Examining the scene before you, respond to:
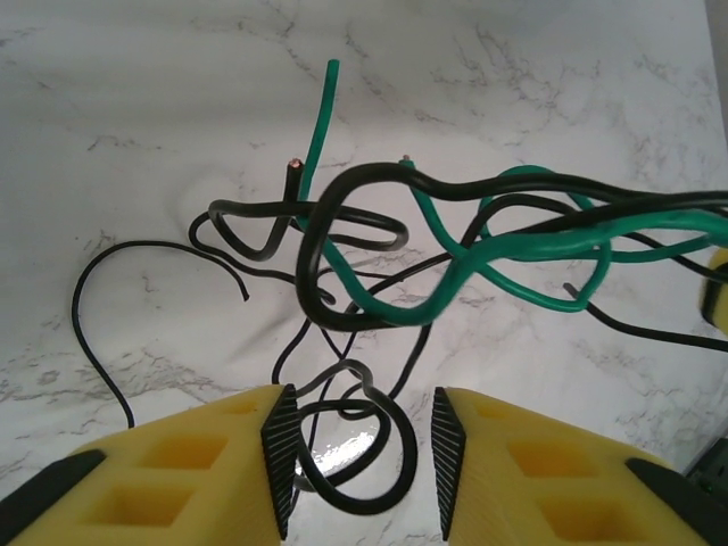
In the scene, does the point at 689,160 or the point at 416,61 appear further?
the point at 689,160

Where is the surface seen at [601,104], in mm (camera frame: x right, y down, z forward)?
(191, -134, 351)

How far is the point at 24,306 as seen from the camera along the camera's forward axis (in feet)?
0.46

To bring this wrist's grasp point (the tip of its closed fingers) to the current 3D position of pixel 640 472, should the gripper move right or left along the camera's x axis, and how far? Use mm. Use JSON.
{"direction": "right", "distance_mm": 37}

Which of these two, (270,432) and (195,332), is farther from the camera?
(195,332)

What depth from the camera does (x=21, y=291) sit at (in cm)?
13.9

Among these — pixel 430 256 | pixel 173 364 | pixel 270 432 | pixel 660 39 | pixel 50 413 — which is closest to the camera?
pixel 270 432

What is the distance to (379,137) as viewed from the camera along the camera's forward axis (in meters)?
0.22

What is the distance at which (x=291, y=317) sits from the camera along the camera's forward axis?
191mm

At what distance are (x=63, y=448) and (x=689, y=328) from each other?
493mm

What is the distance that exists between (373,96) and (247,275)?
0.11 meters

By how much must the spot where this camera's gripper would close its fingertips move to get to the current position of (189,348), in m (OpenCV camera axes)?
(-0.066, -0.001, 0.071)

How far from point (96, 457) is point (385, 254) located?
0.17 m

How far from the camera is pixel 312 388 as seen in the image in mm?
192

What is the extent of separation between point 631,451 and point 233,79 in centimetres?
18.4

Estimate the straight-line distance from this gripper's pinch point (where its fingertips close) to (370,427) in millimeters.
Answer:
122

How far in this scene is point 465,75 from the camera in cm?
26.2

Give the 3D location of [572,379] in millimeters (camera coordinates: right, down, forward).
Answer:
(145, 74, 304)

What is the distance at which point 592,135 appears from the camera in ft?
1.11

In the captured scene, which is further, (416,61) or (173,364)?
(416,61)

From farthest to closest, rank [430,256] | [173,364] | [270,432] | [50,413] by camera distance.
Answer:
[430,256] → [173,364] → [50,413] → [270,432]

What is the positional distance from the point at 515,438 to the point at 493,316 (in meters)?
0.20

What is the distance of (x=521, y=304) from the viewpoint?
0.28m

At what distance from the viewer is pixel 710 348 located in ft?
1.43

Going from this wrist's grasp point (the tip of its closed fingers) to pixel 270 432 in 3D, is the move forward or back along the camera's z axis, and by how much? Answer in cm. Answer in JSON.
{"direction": "back", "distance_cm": 1.8}

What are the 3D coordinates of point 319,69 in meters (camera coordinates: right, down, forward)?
(-0.020, -0.094, 0.206)

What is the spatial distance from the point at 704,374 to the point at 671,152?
0.22 metres
